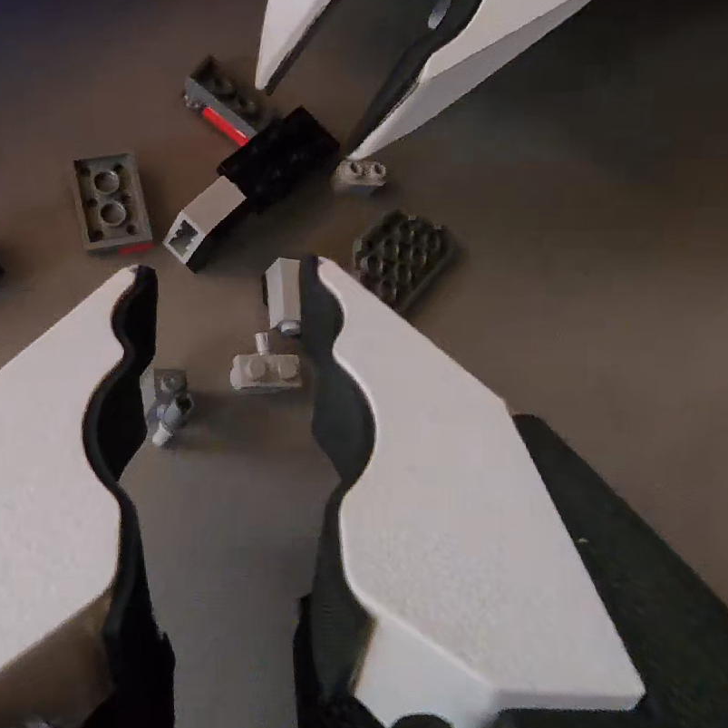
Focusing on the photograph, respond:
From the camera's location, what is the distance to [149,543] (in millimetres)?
151

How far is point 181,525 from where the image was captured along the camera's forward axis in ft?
0.511

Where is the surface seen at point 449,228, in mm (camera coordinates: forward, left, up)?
(225, -23, 40)

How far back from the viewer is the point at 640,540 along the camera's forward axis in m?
0.084

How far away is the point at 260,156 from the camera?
0.182 m

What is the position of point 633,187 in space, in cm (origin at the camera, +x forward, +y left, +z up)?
(27.8, -9.1, 6.2)

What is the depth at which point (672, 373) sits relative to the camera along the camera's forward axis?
0.256m

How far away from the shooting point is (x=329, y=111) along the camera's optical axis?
8.48 inches

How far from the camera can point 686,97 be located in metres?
0.314

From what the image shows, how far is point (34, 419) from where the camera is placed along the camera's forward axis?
0.288 feet

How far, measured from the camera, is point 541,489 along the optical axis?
3.50 inches
